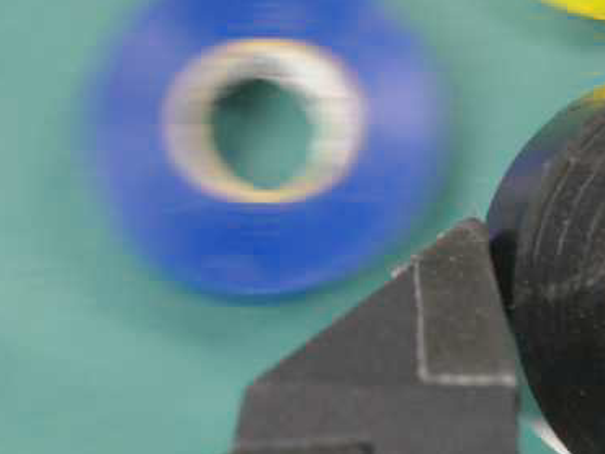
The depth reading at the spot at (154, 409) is 9.2 in.
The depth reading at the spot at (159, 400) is 9.3 in.
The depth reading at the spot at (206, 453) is 9.2 in.
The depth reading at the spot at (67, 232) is 9.5 in.
